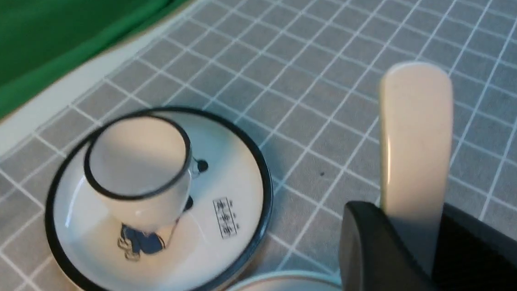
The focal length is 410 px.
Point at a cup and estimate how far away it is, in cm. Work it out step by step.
Position in the image: (141, 167)
Opposite edges: (122, 118), (164, 227)
Apparent span = sqrt((164 - 122)^2 + (227 - 118)^2) = 117 px
Physical span: about 9.0 cm
Depth = focal length * physical span / apparent span = 410 * 9.0 / 117 = 31.5 cm
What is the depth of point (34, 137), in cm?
41.8
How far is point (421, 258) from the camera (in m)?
0.106
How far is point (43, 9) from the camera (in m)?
0.433
